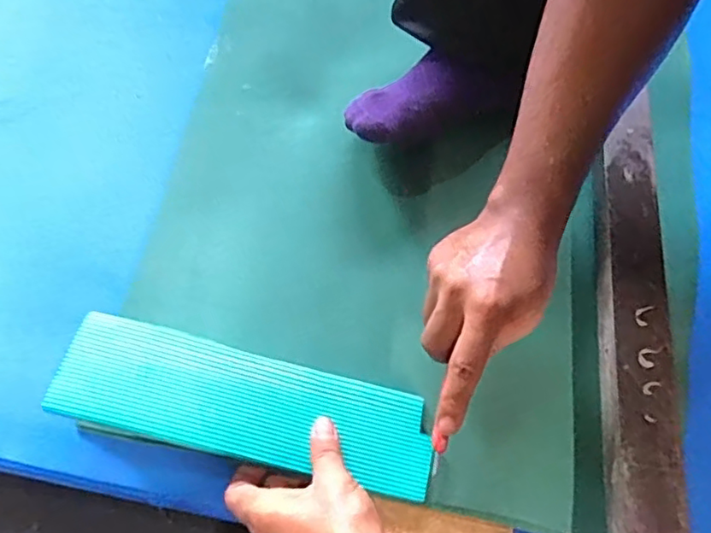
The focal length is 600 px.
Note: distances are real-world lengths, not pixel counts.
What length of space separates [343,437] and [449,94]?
311 mm

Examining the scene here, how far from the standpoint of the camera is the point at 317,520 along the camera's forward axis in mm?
388

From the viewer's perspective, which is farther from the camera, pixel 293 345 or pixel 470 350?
pixel 293 345

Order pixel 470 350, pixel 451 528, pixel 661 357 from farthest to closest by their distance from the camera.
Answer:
pixel 661 357 → pixel 451 528 → pixel 470 350

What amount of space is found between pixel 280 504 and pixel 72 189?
384mm

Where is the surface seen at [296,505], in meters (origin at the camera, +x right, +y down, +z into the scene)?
(-0.040, 0.160, 0.400)

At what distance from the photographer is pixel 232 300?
522 millimetres

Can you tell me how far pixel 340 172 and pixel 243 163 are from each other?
0.330ft

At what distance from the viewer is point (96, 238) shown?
0.578 m

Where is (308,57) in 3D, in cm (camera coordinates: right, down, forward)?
(-5.2, -23.1, 67.2)

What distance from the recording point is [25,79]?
0.642 meters

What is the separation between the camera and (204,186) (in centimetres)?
60.0

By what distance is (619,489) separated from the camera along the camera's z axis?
46.6cm

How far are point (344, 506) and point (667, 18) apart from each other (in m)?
0.387

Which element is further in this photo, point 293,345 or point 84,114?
point 84,114

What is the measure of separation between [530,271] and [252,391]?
231mm

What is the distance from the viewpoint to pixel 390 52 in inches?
26.72

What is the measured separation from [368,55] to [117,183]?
11.99 inches

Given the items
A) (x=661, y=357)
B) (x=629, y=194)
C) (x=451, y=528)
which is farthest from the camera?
(x=629, y=194)

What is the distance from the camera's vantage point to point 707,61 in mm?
677

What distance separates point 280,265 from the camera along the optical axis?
54.4 cm

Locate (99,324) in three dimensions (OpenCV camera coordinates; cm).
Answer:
(-20.2, 4.6, 47.2)
